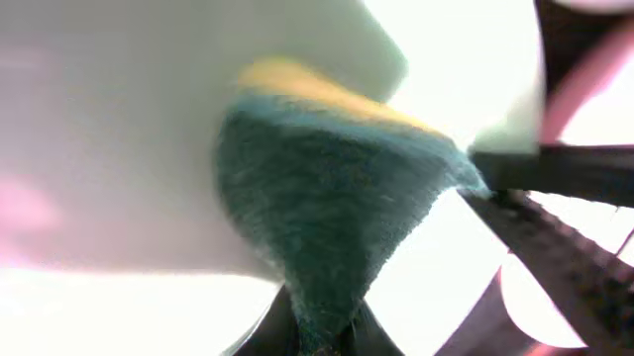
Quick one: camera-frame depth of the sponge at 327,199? Roughly 7.7 centimeters.
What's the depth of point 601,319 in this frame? Roughly 8.3 centimeters.
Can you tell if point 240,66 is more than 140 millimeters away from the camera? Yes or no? No.
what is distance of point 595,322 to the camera Roughly 8.3 centimeters.
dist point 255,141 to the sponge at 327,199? Roughly 2.2 centimeters.
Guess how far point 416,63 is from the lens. Roughly 8.8 centimeters.
